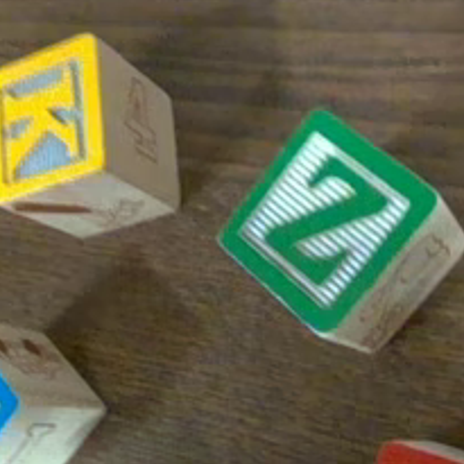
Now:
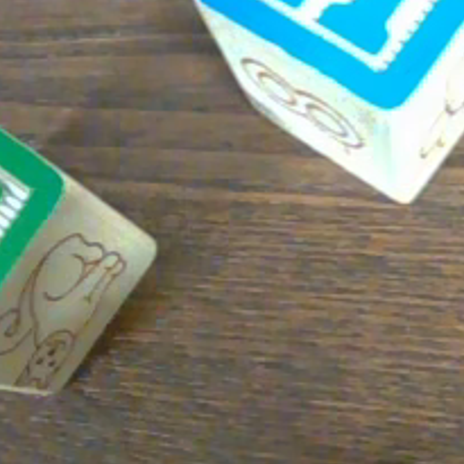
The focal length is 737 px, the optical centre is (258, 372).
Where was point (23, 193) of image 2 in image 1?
[404, 205]
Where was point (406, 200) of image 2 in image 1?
out of view
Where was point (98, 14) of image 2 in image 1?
[425, 48]
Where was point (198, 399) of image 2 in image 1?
out of view
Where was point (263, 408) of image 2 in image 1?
out of view
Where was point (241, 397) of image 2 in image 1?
out of view
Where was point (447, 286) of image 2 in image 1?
out of view
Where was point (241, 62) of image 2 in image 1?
out of view
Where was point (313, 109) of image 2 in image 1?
out of view
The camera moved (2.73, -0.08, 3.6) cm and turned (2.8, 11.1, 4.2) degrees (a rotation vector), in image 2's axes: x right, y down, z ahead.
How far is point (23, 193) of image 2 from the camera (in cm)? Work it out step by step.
In image 1: (404, 205)
Lens distortion: small
With the camera's turn undone = (404, 205) rotated by (-2.8, -11.1, -4.2) degrees = (248, 240)
Parallax in x = 248 - 23 = 225 px
Pixels from centre = 248 - 258 = -10 px
Depth = (focal length * move right - pixels from centre * move ahead) / parallax = (737 * 2.73 - (-10) * 3.6) / 225 = (2012.01 - (-36)) / 225 = 2048.01 / 225 = 9.1 cm
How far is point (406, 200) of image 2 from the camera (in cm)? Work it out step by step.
In image 1: out of view, so can't triangulate
Depth ~ 10.9 cm
